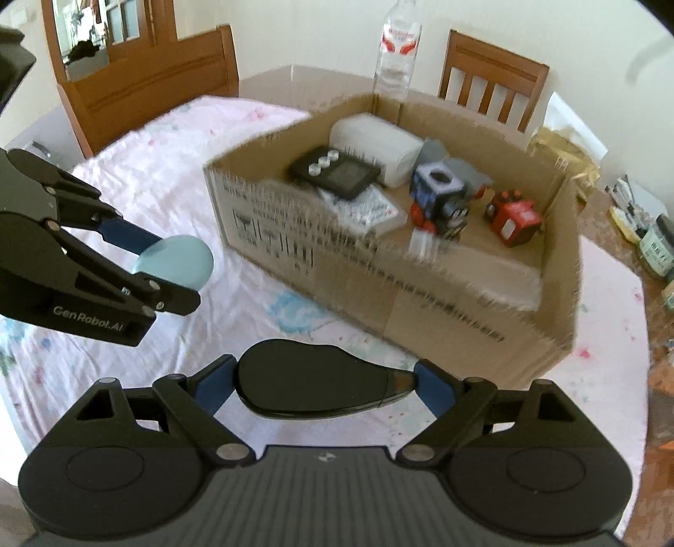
1. For this image, determine the depth of point (333,237). Answer in cm. A rough figure will do. Don't use digits.
sixteen centimetres
2. Is point (199,59) more remote from the camera than point (496,183)?
yes
3. Tell me the distance between the camera and point (585,214). Answer in cm. A rough figure will do. Don't use digits.
thirty-three centimetres
4. What's the depth to point (80,438)? Answer in cm. A rough figure will do. Don't use digits.
five centimetres
5. please estimate depth for point (263,108)
Answer in cm. A rough figure will do. Don't use digits.
forty-two centimetres
6. distance camera point (129,451)
Answer in cm. A rough figure will do. Don't use digits.
five centimetres
